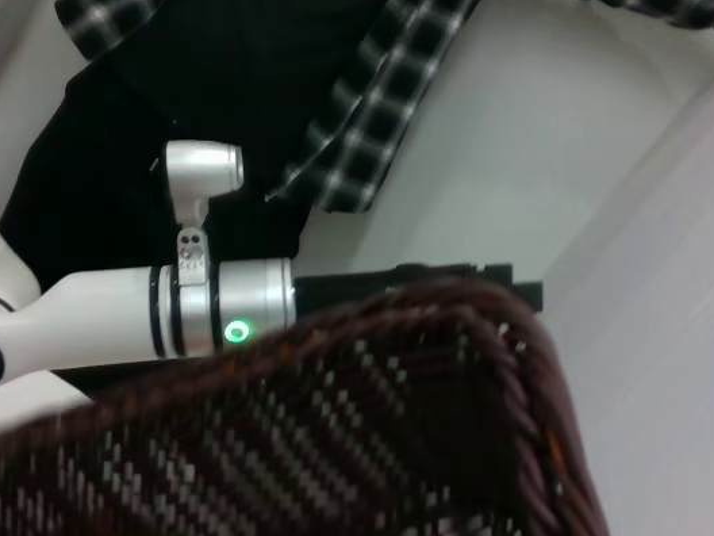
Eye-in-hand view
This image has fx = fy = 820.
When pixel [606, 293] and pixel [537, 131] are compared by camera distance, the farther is pixel [537, 131].
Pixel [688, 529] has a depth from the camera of 2.4 feet.
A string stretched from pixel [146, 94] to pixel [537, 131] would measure 2.2 feet.
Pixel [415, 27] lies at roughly 4.2 feet from the camera.
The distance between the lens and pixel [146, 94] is 4.1 feet.
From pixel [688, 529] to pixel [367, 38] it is 2.8 feet.
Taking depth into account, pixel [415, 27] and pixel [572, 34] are 1.0 feet apart.
